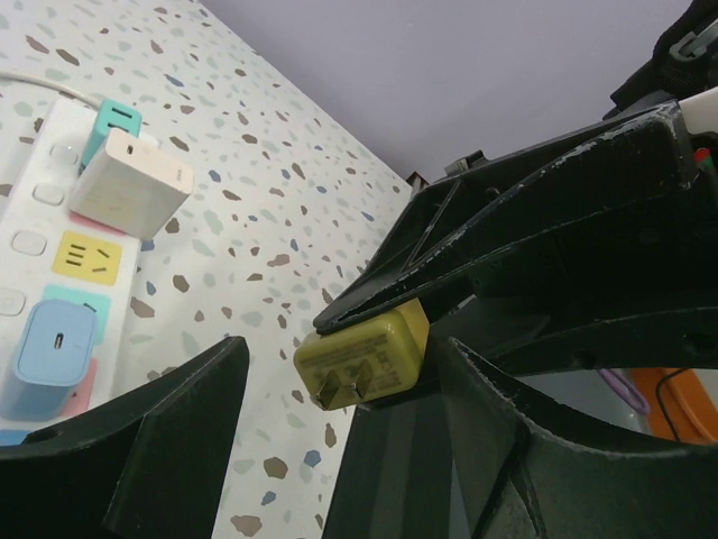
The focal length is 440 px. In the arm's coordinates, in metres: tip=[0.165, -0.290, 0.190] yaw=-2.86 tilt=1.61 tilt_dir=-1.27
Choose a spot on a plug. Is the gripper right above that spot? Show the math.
Plug: at (361, 357)
Going straight down, the gripper lands at: (342, 345)
Gap right in the image: about 0.006 m
Gap up in the image: about -0.005 m
Image right, in the arm's axes = (cos(yaw), sin(yaw)) = (cos(-2.86), sin(-2.86)) = (-0.961, -0.278)
Image up, in the arm's axes = (-sin(yaw), cos(yaw)) = (0.278, -0.961)
Move = gap right * image right + gap up * image up = 0.006 * (-0.961, -0.278) + (-0.005) * (0.278, -0.961) = (-0.007, 0.003) m
New position = tip + move = (0.165, -0.290) + (-0.007, 0.003) = (0.158, -0.287) m
Distance to move = sqrt((-0.007)^2 + 0.003^2) = 0.008 m
Lined up (within 0.02 m)? 0.008 < 0.02, so yes
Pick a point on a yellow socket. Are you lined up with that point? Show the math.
Yellow socket: at (88, 256)
Going straight down, the gripper lands at: (342, 345)
Gap right in the image: about -0.094 m
Gap up in the image: about 0.113 m
Image right, in the arm's axes = (cos(yaw), sin(yaw)) = (cos(-2.86), sin(-2.86)) = (-0.961, -0.278)
Image up, in the arm's axes = (-sin(yaw), cos(yaw)) = (0.278, -0.961)
Move = gap right * image right + gap up * image up = -0.094 * (-0.961, -0.278) + 0.113 * (0.278, -0.961) = (0.122, -0.082) m
New position = tip + move = (0.165, -0.290) + (0.122, -0.082) = (0.287, -0.372) m
Distance to move = sqrt(0.122^2 + (-0.082)^2) = 0.147 m
Lined up (within 0.02 m)? 0.147 >= 0.02, so no
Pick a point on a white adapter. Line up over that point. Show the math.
White adapter: at (129, 185)
Going straight down, the gripper lands at: (342, 345)
Gap right in the image: about -0.091 m
Gap up in the image: about 0.141 m
Image right, in the arm's axes = (cos(yaw), sin(yaw)) = (cos(-2.86), sin(-2.86)) = (-0.961, -0.278)
Image up, in the arm's axes = (-sin(yaw), cos(yaw)) = (0.278, -0.961)
Move = gap right * image right + gap up * image up = -0.091 * (-0.961, -0.278) + 0.141 * (0.278, -0.961) = (0.127, -0.110) m
New position = tip + move = (0.165, -0.290) + (0.127, -0.110) = (0.292, -0.400) m
Distance to move = sqrt(0.127^2 + (-0.110)^2) = 0.168 m
Lined up to begin with (within 0.02 m)? 0.168 >= 0.02, so no
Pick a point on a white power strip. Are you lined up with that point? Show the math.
White power strip: at (51, 168)
Going straight down, the gripper lands at: (342, 345)
Gap right in the image: about -0.141 m
Gap up in the image: about 0.168 m
Image right, in the arm's axes = (cos(yaw), sin(yaw)) = (cos(-2.86), sin(-2.86)) = (-0.961, -0.278)
Image up, in the arm's axes = (-sin(yaw), cos(yaw)) = (0.278, -0.961)
Move = gap right * image right + gap up * image up = -0.141 * (-0.961, -0.278) + 0.168 * (0.278, -0.961) = (0.182, -0.122) m
New position = tip + move = (0.165, -0.290) + (0.182, -0.122) = (0.347, -0.412) m
Distance to move = sqrt(0.182^2 + (-0.122)^2) = 0.219 m
Lined up (within 0.02 m)? 0.219 >= 0.02, so no
